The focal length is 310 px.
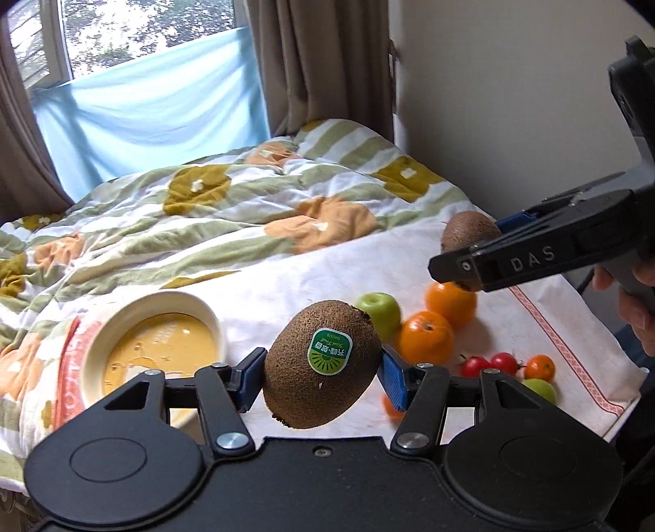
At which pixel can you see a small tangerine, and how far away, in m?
[541, 366], 0.250 m

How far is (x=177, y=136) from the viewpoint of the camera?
4.078ft

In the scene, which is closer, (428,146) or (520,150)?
(520,150)

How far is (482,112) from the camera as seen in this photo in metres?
0.817

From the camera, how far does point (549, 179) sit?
0.668m

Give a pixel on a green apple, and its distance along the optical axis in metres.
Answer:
(378,309), 0.300 metres

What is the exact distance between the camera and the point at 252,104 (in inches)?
50.42

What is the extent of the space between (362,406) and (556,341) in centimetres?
26.0

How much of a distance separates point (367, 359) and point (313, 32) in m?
1.284

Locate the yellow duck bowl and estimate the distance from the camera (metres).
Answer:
(123, 326), 0.335 metres

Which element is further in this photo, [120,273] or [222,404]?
[120,273]

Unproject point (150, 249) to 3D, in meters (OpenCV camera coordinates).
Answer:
(-0.483, -0.097, 0.754)

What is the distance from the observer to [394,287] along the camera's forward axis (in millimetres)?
381

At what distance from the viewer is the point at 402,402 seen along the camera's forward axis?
10.3cm

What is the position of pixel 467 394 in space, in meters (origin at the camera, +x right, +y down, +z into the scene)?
(0.049, 0.037, 0.090)

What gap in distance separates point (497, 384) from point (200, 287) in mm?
392

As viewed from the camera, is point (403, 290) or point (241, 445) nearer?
point (241, 445)

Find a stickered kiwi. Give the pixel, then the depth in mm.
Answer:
(321, 364), 122 mm

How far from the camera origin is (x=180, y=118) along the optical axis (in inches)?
46.98

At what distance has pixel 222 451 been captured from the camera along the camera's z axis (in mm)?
58

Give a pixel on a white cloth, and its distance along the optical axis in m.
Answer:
(294, 279), 0.401 m

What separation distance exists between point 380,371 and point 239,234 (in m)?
0.684
